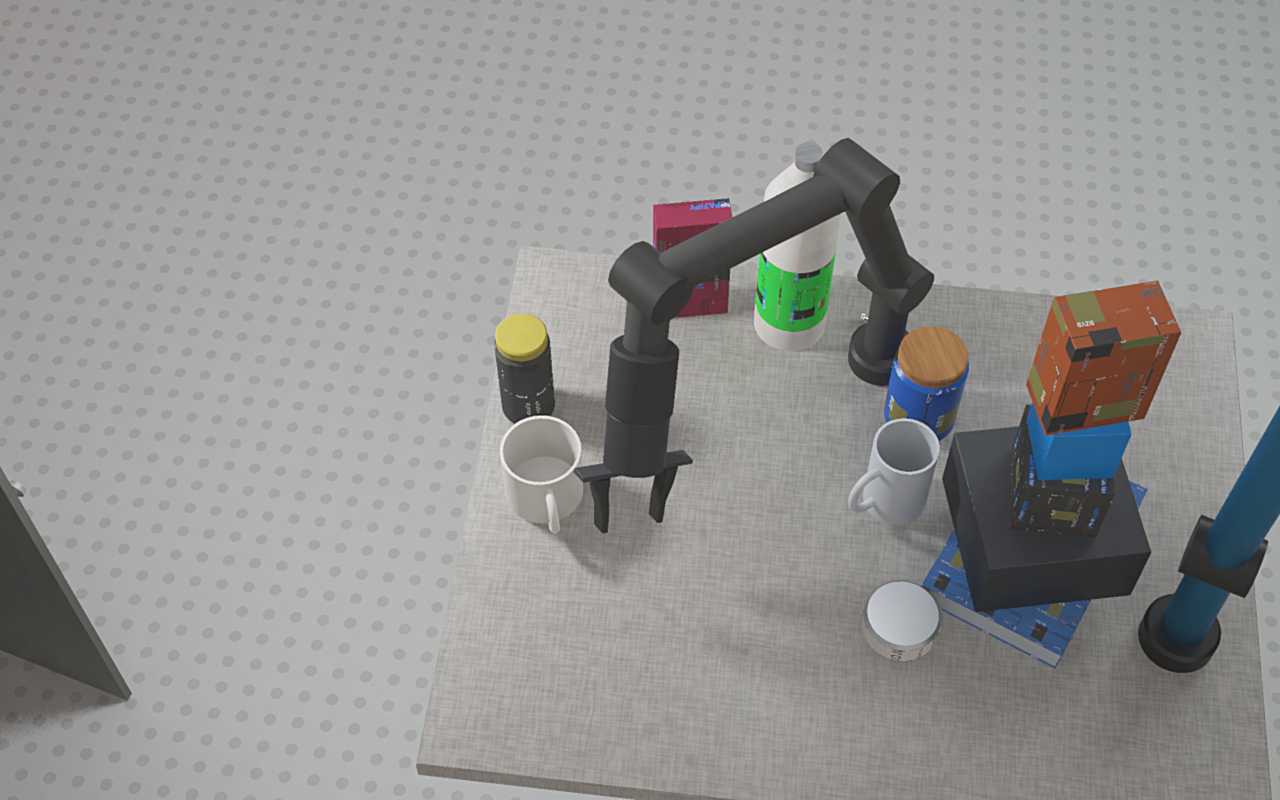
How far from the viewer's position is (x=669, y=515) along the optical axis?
202.5 centimetres

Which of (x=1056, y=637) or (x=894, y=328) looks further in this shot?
(x=894, y=328)

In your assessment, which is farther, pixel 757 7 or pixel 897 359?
pixel 757 7

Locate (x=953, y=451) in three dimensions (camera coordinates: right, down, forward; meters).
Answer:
(0.345, 0.057, 1.943)

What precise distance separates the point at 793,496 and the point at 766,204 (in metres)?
0.417

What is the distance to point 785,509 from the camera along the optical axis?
2029mm

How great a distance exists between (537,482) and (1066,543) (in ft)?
1.876

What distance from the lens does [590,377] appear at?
213.1 centimetres

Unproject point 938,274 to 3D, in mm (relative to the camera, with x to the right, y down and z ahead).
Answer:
(565, -238, 3344)

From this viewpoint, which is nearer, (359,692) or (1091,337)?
(1091,337)

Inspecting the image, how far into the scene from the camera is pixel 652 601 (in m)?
1.964

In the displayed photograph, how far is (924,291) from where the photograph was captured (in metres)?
2.005

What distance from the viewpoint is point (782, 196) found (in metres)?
1.758

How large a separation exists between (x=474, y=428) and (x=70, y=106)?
45.75 inches

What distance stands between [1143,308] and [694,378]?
25.36 inches

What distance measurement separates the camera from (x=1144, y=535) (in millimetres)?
1858

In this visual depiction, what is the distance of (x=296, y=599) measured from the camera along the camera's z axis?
116.78 inches
